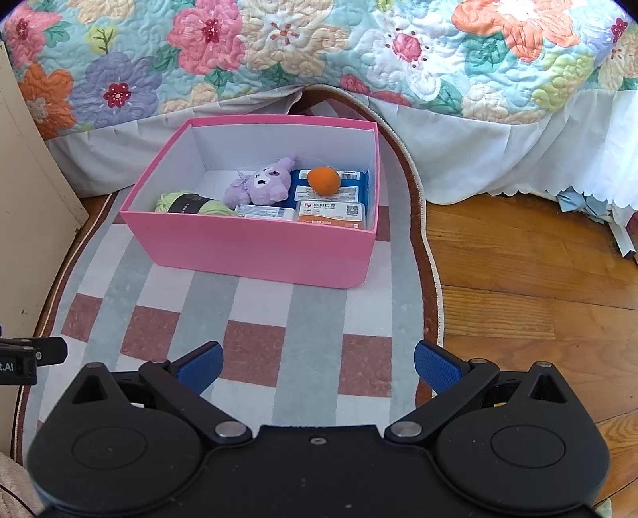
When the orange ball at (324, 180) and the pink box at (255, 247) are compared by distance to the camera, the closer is the pink box.
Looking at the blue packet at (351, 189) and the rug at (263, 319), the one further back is the blue packet.
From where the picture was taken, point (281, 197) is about 14.2 inches away.
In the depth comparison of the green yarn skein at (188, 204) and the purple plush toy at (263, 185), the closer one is the green yarn skein.
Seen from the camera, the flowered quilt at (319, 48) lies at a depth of 11.5 inches.
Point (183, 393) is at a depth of 2.6 inches.
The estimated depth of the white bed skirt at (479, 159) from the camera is 14.2 inches.
